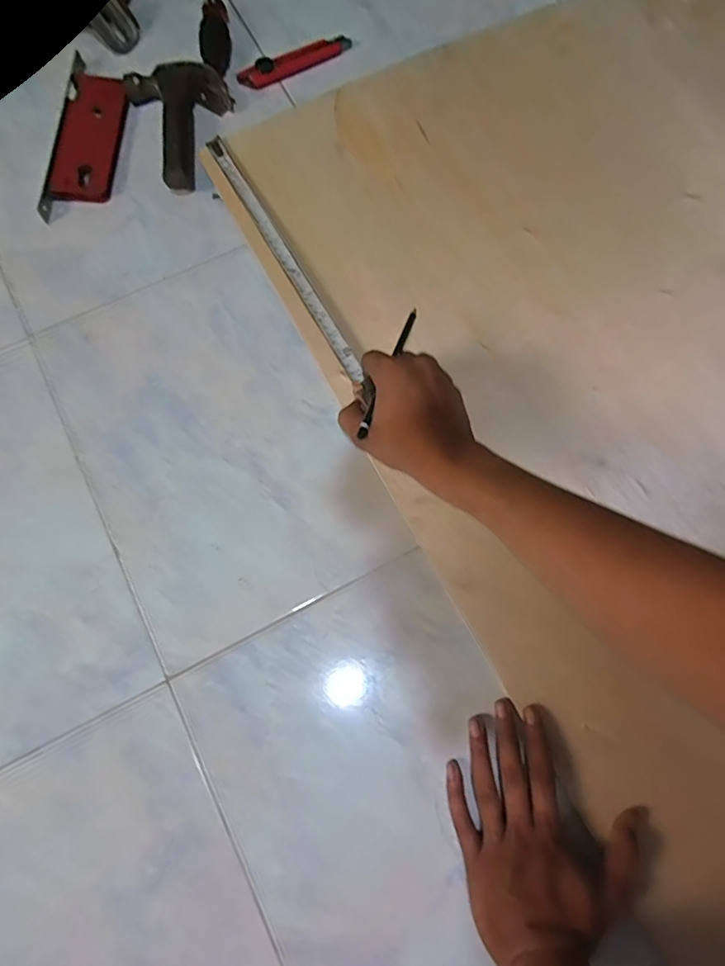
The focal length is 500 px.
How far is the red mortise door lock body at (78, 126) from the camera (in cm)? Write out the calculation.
Edge pixels: (82, 59), (44, 221)
Physical size across the view ≈ 19.7 cm
Size in pixels = √((82 - 44)² + (221 - 59)²) = 166 px
Depth = focal length · physical size / size in pixels = 500 · 19.7 / 166 = 59.3 cm
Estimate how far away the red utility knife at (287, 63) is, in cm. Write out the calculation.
Edge pixels: (238, 82), (351, 40)
Physical size across the view ≈ 15.4 cm
Size in pixels = √((351 - 238)² + (82 - 40)²) = 121 px
Depth = focal length · physical size / size in pixels = 500 · 15.4 / 121 = 63.6 cm
